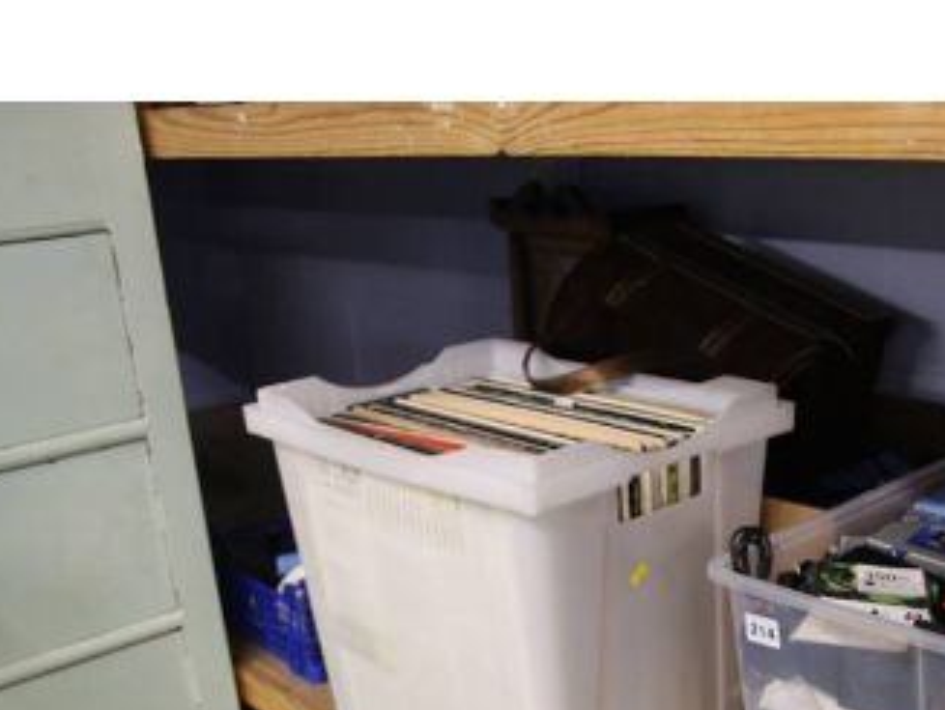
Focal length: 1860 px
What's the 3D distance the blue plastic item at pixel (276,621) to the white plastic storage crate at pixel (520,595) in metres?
0.5
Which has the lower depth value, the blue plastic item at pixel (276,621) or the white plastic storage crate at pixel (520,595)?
white plastic storage crate
